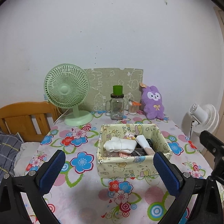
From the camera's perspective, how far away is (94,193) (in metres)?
0.216

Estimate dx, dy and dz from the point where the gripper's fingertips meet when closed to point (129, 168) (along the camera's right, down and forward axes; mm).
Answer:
(48, 93, 107)

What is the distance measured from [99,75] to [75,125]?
33.2 cm

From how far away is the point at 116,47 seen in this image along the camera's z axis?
1.826 ft

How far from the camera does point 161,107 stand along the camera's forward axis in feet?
1.930

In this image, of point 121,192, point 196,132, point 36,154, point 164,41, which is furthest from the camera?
point 196,132

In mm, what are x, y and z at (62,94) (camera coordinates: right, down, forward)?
(-210, -78, 417)

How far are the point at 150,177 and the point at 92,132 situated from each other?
0.318 meters

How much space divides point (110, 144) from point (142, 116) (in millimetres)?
387

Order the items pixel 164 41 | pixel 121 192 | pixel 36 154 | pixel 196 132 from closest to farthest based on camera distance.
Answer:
1. pixel 121 192
2. pixel 36 154
3. pixel 164 41
4. pixel 196 132

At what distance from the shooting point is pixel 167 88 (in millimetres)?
681

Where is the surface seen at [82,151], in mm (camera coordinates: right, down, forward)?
(-110, 146, 367)

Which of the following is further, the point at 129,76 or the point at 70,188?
the point at 129,76

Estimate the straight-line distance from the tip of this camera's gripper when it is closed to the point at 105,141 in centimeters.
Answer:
23.4

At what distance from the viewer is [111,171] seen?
0.775ft

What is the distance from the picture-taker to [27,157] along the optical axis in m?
0.394

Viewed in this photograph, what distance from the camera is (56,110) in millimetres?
637

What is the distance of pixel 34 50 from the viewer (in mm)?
488

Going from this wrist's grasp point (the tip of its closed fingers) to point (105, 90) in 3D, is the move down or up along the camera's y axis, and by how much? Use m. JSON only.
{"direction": "up", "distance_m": 0.179}

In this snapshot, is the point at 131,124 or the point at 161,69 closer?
the point at 131,124

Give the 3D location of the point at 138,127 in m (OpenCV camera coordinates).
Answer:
(0.093, 0.052, 0.356)

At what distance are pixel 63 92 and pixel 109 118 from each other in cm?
30.3

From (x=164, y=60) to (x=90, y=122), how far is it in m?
0.631

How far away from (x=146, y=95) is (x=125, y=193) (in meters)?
0.529

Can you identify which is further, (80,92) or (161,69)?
(161,69)

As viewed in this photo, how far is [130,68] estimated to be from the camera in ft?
2.027

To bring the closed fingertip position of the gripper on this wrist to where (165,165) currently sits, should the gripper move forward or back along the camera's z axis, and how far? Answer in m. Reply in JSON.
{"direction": "back", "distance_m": 0.048}
